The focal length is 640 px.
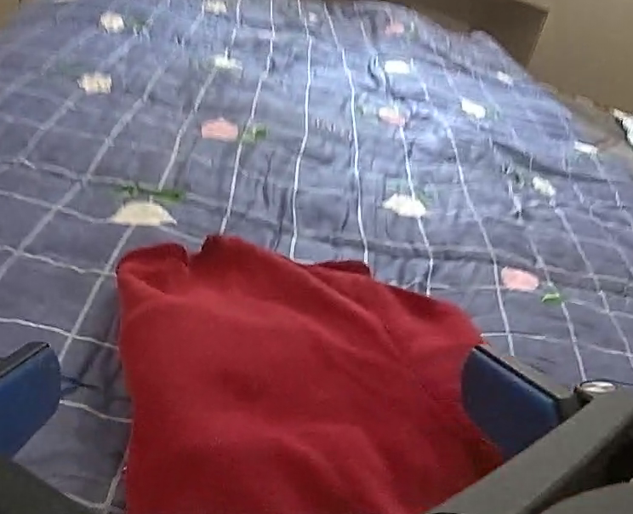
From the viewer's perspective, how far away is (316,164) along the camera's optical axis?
70.5 centimetres

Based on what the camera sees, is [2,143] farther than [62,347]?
Yes

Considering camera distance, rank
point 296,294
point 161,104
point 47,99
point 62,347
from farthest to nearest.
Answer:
point 161,104
point 47,99
point 296,294
point 62,347

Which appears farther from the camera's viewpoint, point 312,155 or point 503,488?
point 312,155

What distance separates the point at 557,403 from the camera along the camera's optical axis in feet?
0.344

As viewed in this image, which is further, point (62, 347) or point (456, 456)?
point (62, 347)

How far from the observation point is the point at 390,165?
754 mm

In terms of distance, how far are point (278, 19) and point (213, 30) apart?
215 millimetres

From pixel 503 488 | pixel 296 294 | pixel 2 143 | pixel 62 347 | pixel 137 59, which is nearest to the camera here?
pixel 503 488

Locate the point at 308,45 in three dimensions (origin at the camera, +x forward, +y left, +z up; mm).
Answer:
(1062, 11, 369)

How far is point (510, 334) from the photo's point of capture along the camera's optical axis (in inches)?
20.27

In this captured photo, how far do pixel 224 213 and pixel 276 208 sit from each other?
0.183ft

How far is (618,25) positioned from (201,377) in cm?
204.6

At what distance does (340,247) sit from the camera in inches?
22.63

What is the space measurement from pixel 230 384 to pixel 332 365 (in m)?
0.070

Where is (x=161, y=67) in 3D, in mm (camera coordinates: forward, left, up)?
(795, 206, 251)

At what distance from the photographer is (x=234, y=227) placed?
54.3 cm

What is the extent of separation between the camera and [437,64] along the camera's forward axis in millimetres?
1161

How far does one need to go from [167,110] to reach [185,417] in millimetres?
477

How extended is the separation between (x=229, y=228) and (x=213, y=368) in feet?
0.741

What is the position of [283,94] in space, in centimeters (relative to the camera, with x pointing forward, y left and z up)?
(84.1, 4.3, 22.2)

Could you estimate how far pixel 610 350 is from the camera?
53.5 centimetres

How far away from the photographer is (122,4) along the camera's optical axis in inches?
38.10
